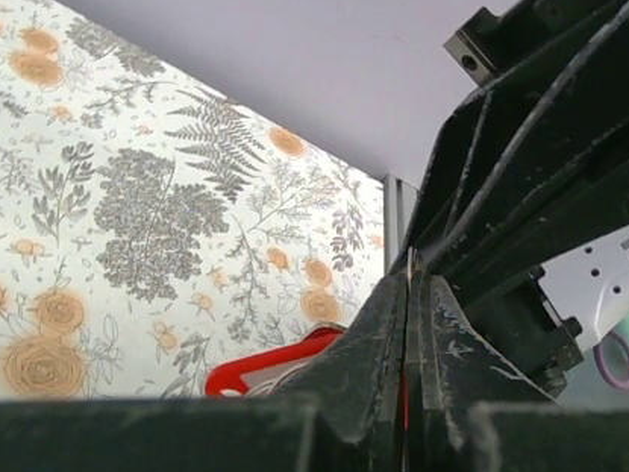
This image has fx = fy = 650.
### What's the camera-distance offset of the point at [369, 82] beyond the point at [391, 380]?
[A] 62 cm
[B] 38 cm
[A]

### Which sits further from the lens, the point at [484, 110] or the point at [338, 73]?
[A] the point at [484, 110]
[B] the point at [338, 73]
[B]

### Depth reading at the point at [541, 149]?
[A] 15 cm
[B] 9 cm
[A]

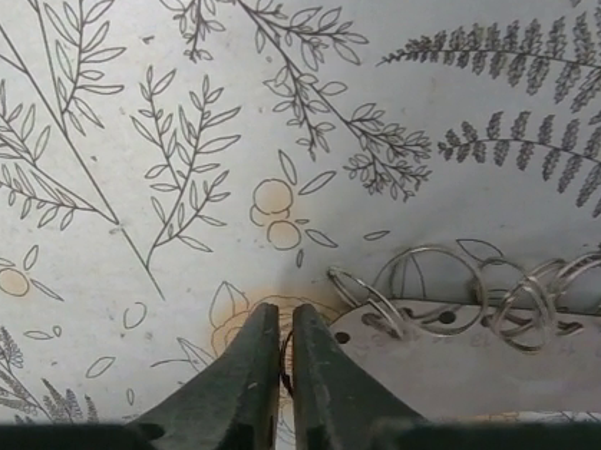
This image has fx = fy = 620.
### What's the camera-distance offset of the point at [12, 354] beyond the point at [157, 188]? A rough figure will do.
3 cm.

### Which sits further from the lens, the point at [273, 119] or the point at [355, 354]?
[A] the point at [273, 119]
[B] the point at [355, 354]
[B]

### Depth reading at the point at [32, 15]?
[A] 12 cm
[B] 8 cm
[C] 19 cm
[A]

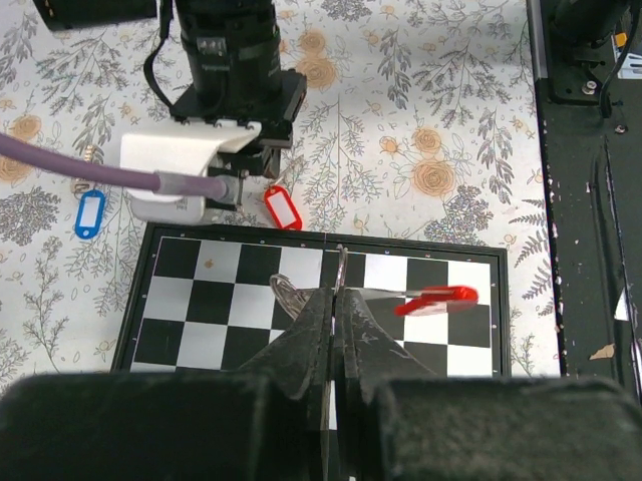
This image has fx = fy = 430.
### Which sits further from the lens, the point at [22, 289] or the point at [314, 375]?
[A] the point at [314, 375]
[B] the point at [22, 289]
[B]

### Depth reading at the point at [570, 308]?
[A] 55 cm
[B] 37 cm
[B]

